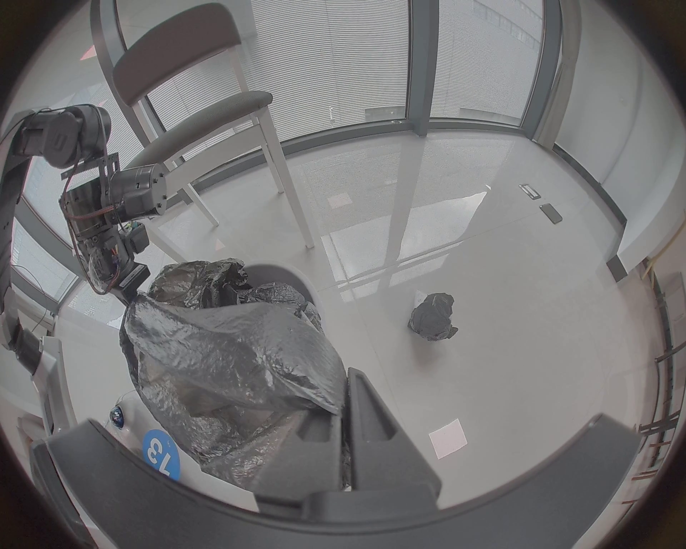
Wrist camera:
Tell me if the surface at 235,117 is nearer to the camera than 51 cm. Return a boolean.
True
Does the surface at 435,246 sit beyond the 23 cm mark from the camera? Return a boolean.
True
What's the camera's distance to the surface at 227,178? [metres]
0.905 m
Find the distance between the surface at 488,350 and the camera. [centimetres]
38.9 cm
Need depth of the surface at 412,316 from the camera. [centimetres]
43.0 cm
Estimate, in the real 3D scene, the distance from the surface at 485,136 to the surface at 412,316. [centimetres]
160.3 cm
